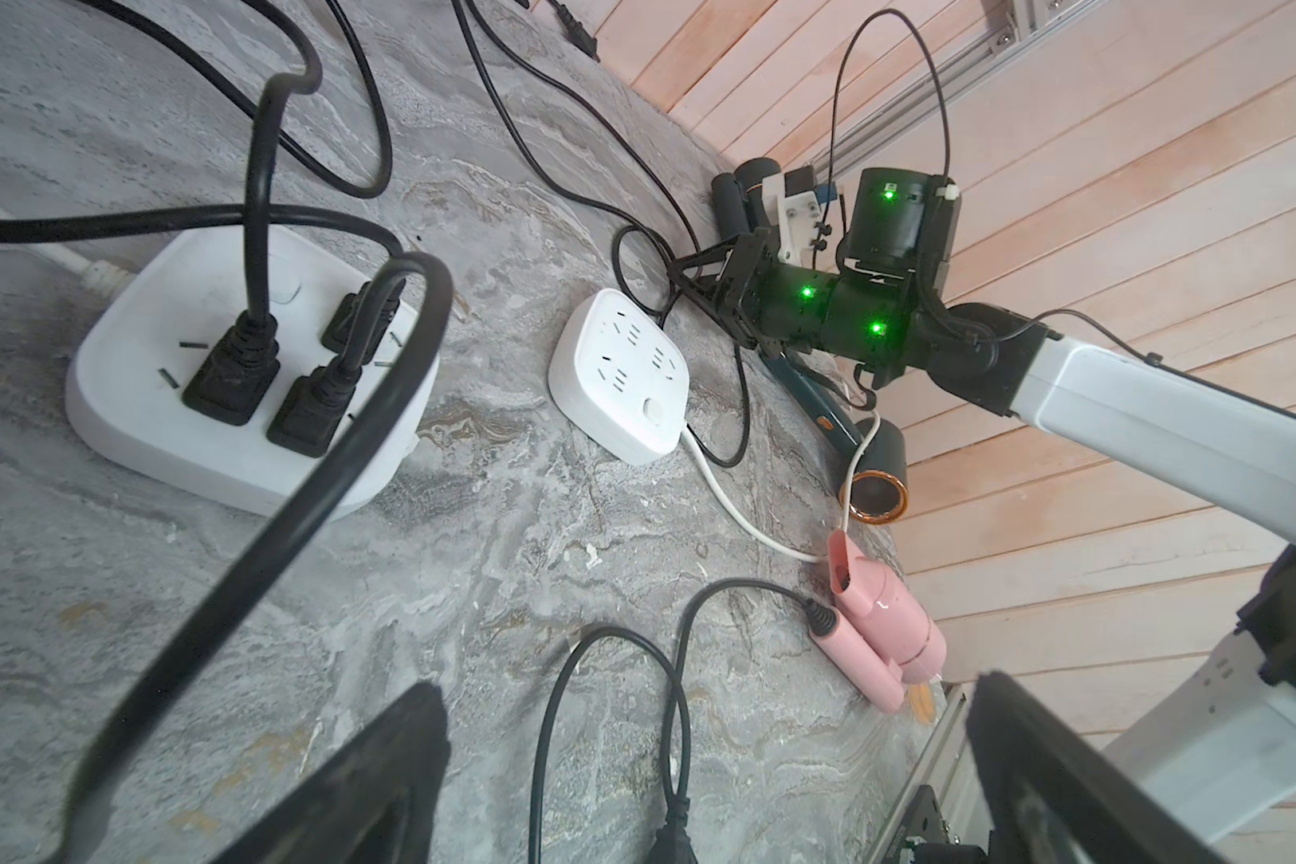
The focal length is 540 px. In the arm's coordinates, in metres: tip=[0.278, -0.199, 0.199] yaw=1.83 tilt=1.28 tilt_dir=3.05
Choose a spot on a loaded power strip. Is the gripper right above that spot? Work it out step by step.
Loaded power strip: pixel (124, 388)
Where the gripper would land: (322, 768)
Offset right in the image: about -0.101 m
Offset up in the image: about 0.084 m
Image right, in the arm's axes = (cos(yaw), sin(yaw)) = (cos(1.83), sin(1.83)) = (-0.256, 0.967)
Image up, in the arm's axes = (-sin(yaw), cos(yaw)) = (-0.967, -0.256)
Move = offset right * image right + offset up * image up = -0.101 * (-0.256, 0.967) + 0.084 * (-0.967, -0.256) = (-0.055, -0.119) m
Goal = tip + move = (0.278, -0.199) + (-0.055, -0.119) = (0.223, -0.318) m
Distance to move = sqrt((-0.055)^2 + (-0.119)^2) = 0.131 m
Lined up (within 0.02 m)? 0.131 >= 0.02, so no
